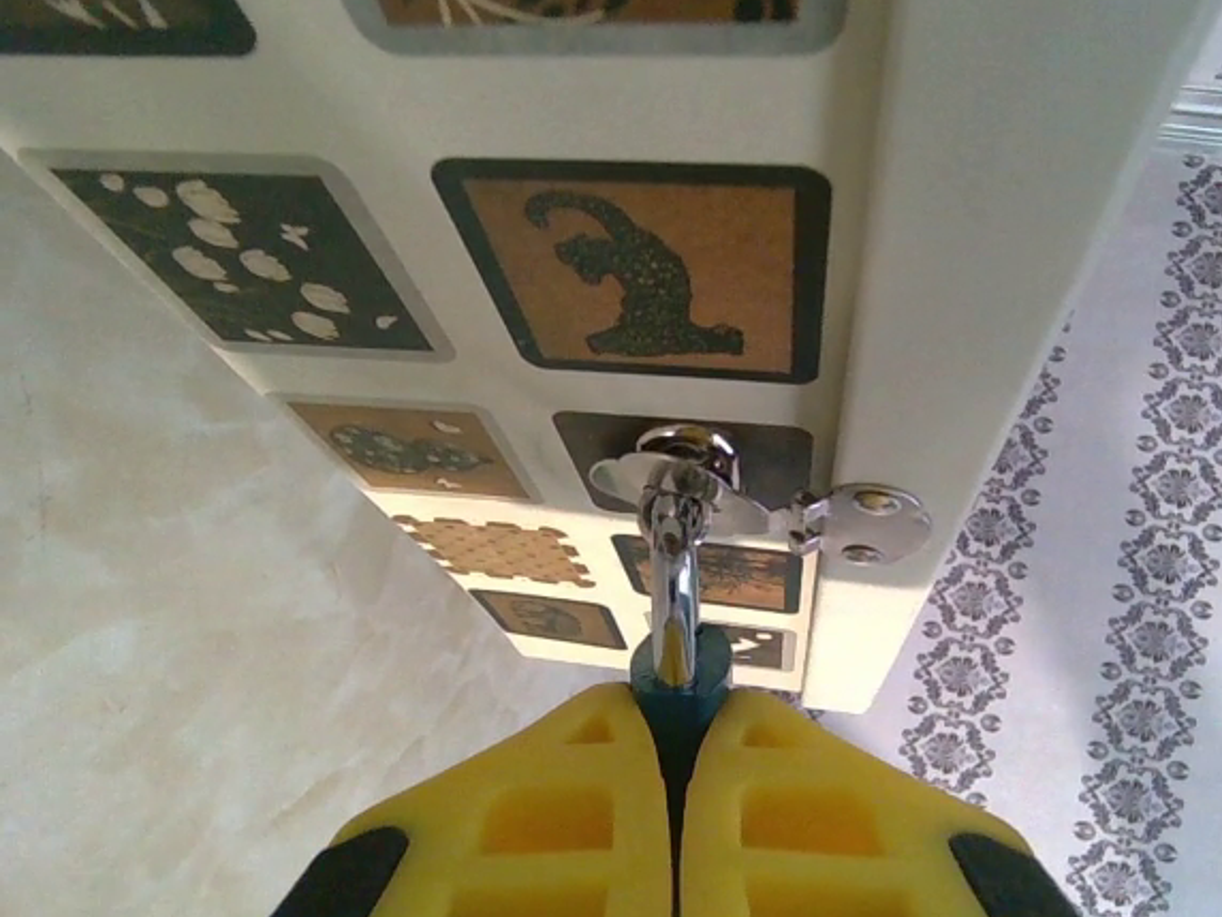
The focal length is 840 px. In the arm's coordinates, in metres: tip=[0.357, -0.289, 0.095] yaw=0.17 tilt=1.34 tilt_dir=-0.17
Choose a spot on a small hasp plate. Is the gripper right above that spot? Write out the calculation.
Small hasp plate: at (864, 522)
Going straight down, the gripper lands at: (92, 592)
Error right in the picture ≈ 0.024 m
Error up in the picture ≈ 0.014 m
Picture right, in the arm's axes = (cos(yaw), sin(yaw)) = (cos(0.17), sin(0.17)) = (0.986, 0.169)
Picture up, in the arm's axes = (-sin(yaw), cos(yaw)) = (-0.169, 0.986)
Move = error right × picture right + error up × picture up = 0.024 × (0.986, 0.169) + 0.014 × (-0.169, 0.986) = (0.021, 0.018) m
New position = tip + move = (0.357, -0.289) + (0.021, 0.018) = (0.378, -0.271) m
Length of the move = √(0.021² + 0.018²) = 0.028 m
Lined up (within 0.02 m)? 0.028 ≥ 0.02, so no
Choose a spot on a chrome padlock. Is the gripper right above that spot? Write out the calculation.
Chrome padlock: at (678, 469)
Going straight down, the gripper lands at: (92, 592)
Error right in the picture ≈ 0.019 m
Error up in the picture ≈ 0.022 m
Picture right, in the arm's axes = (cos(yaw), sin(yaw)) = (cos(0.17), sin(0.17)) = (0.986, 0.169)
Picture up, in the arm's axes = (-sin(yaw), cos(yaw)) = (-0.169, 0.986)
Move = error right × picture right + error up × picture up = 0.019 × (0.986, 0.169) + 0.022 × (-0.169, 0.986) = (0.015, 0.025) m
New position = tip + move = (0.357, -0.289) + (0.015, 0.025) = (0.372, -0.264) m
Length of the move = √(0.015² + 0.025²) = 0.029 m
Lined up (within 0.02 m)? 0.029 ≥ 0.02, so no
